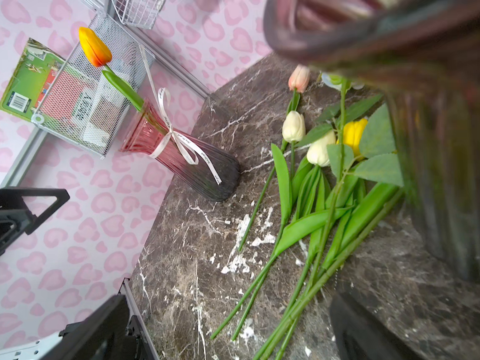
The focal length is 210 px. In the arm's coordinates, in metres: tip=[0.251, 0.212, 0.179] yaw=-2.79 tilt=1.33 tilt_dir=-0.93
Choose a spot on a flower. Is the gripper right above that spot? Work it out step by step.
Flower: at (318, 158)
Going straight down, the gripper lands at: (376, 347)
Error right in the image ~ 0.023 m (measured in the arm's xy plane; from this camera angle, the point appears left of the landing spot)
Error up in the image ~ 0.182 m
Image right, in the arm's axes = (cos(yaw), sin(yaw)) = (cos(-2.79), sin(-2.79)) = (-0.939, -0.344)
Image up, in the arm's axes = (-sin(yaw), cos(yaw)) = (0.344, -0.939)
Move = error right * image right + error up * image up = 0.023 * (-0.939, -0.344) + 0.182 * (0.344, -0.939) = (0.041, -0.179) m
Target = tip + move = (0.251, 0.212) + (0.041, -0.179) = (0.292, 0.033) m
Length of the move = sqrt(0.041**2 + (-0.179)**2) = 0.184 m
Lined up (within 0.02 m)? 0.184 >= 0.02, so no
